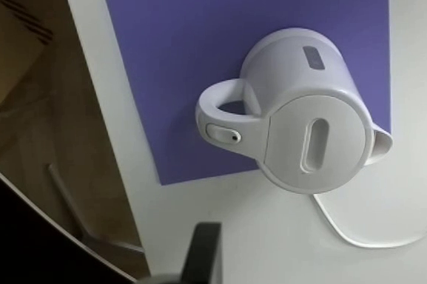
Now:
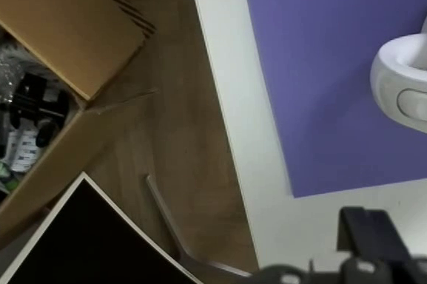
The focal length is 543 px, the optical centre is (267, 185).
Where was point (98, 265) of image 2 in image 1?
[6, 246]
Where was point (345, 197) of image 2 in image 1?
[198, 184]
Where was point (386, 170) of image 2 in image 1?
[226, 165]
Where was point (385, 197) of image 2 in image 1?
[226, 183]
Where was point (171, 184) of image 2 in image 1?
[72, 172]
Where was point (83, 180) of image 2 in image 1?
out of view
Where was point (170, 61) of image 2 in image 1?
[68, 63]
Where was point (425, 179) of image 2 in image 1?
[253, 170]
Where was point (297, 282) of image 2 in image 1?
on the gripper
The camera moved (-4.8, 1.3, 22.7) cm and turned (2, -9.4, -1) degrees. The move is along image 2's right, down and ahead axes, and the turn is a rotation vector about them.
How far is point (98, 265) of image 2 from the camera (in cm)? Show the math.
Same point in image 1: (6, 246)
Lens distortion: small
With the camera's turn undone = (6, 246) rotated by (-2, 9.4, 1) degrees = (107, 257)
Disparity in x = 107 - 98 = 9 px, too small to triangulate
Depth ≈ 114.0 cm
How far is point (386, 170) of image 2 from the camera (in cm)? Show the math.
Same point in image 1: (226, 165)
Lens distortion: small
With the camera's turn undone = (226, 165) rotated by (-2, 9.4, 1) degrees = (315, 184)
Disparity in x = 315 - 386 = -71 px
Pixels from centre = 315 - 267 = 48 px
Depth = (focal length × move right - pixels from centre × move ahead) / disparity = (543 × (-4.8) - 48 × 22.7) / (-71) = (-2606.4 - 1089.6) / (-71) = -3696 / (-71) = 52.1 cm
